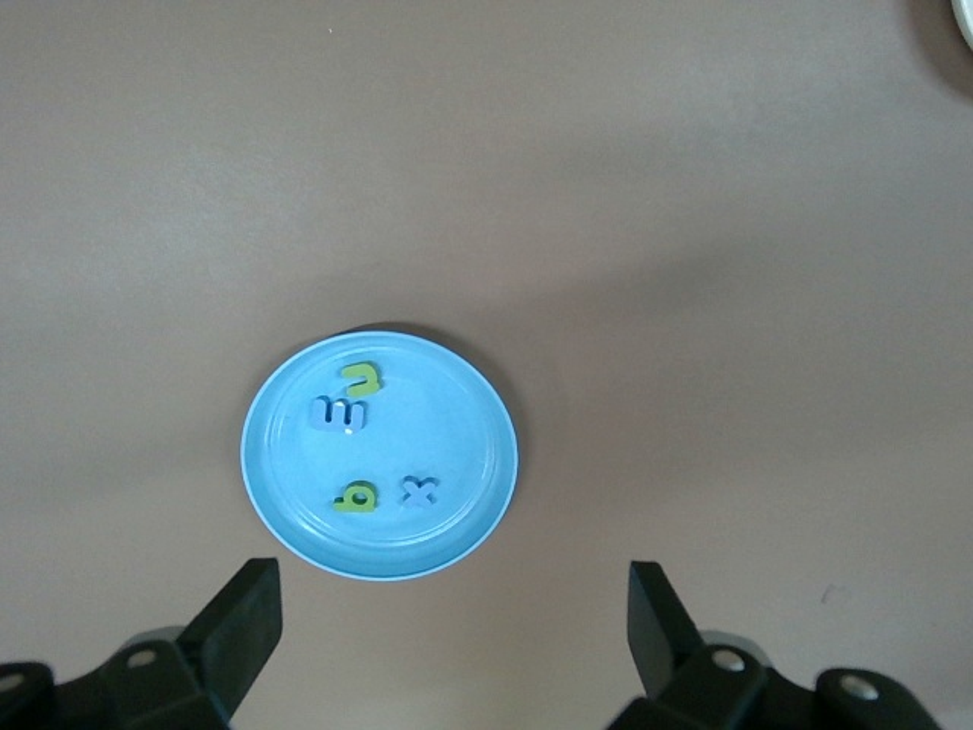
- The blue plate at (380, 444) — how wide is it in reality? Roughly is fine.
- 20 cm
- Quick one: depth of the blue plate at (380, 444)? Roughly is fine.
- About 45 cm from the camera.
